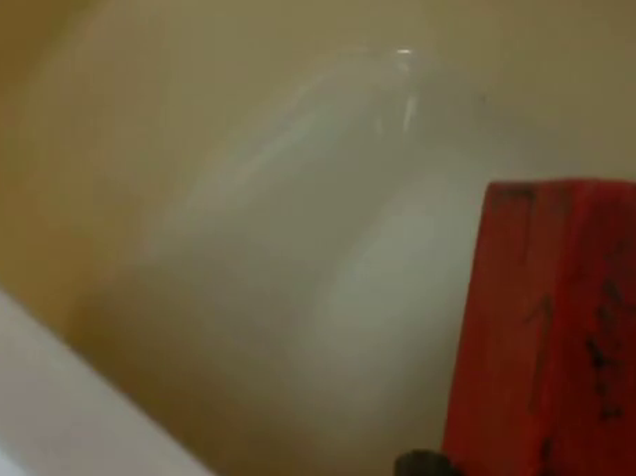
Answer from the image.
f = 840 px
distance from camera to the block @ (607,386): 8.6 cm
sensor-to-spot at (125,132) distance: 28.6 cm
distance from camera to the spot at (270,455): 28.6 cm
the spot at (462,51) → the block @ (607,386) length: 28.7 cm
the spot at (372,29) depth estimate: 36.3 cm
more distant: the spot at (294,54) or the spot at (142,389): The spot at (294,54)
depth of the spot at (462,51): 35.6 cm
